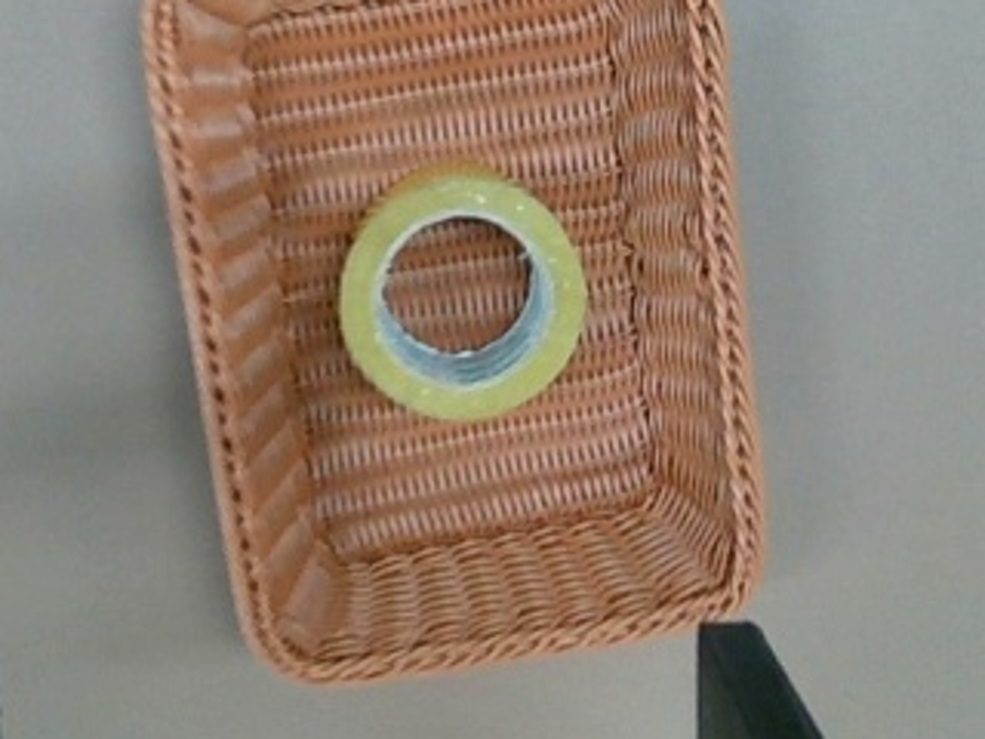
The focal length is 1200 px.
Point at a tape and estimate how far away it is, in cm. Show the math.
Position in the image: (490, 380)
Edges: (407, 407), (519, 184)
Size in the image = √((519 - 407)² + (407 - 184)²) = 250 px
Physical size ≈ 11.6 cm
Depth = focal length · physical size / size in the image = 1200 · 11.6 / 250 = 55.7 cm
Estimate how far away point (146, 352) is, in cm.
58.7
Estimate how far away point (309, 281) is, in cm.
58.2
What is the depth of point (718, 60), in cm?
51.5
